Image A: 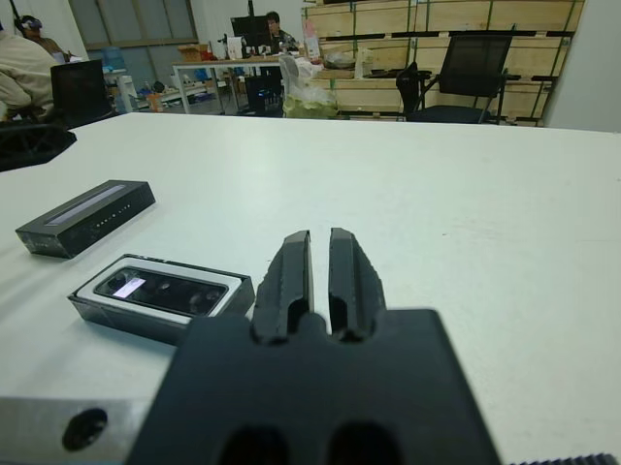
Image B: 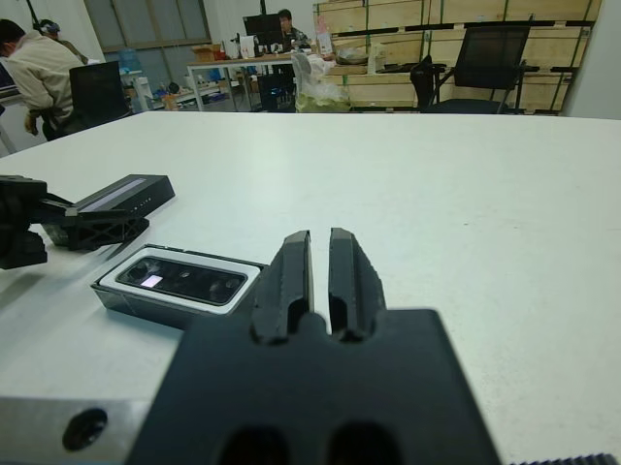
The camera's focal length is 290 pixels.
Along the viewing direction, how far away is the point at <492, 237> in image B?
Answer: Measured from the camera, the point at <492, 237> in image B is 22.7 centimetres away.
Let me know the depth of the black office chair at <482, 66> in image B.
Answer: The camera is separated from the black office chair at <482, 66> in image B by 187.2 centimetres.
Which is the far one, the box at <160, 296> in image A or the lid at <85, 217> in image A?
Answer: As for the box at <160, 296> in image A and the lid at <85, 217> in image A, the farther away is the lid.
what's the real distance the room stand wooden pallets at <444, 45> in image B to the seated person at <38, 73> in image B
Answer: As the crow flies, the room stand wooden pallets at <444, 45> in image B to the seated person at <38, 73> in image B is 267.8 centimetres.
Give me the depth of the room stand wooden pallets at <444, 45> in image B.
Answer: The picture puts the room stand wooden pallets at <444, 45> in image B at a depth of 212.6 centimetres.
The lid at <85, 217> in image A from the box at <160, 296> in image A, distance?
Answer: A string stretched from the lid at <85, 217> in image A to the box at <160, 296> in image A would measure 15.2 centimetres.
